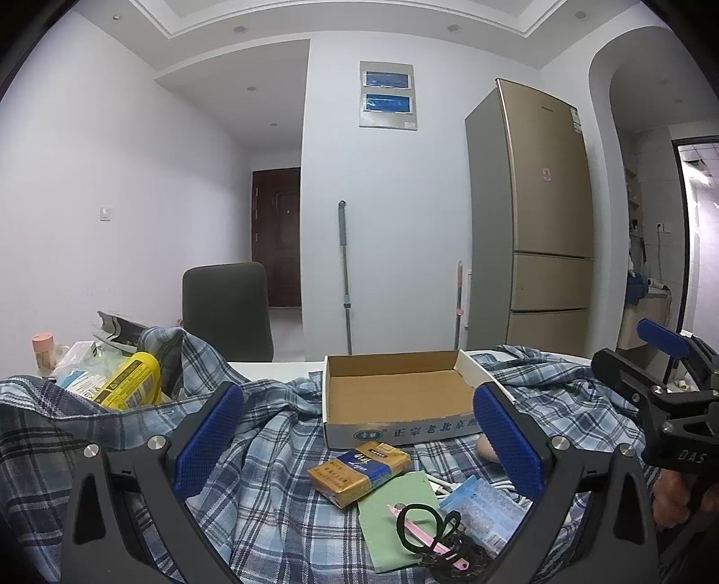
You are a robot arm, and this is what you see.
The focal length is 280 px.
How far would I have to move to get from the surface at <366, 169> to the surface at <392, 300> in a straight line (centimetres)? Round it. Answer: 74 centimetres
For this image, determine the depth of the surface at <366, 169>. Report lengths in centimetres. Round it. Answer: That's 138 centimetres.
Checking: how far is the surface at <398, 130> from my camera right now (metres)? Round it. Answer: It's about 1.33 metres away.
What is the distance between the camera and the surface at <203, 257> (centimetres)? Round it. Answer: Close to 258 centimetres.
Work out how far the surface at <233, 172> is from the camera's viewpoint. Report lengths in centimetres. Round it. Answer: 311 centimetres.
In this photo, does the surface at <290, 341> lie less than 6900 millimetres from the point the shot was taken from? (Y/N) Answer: Y
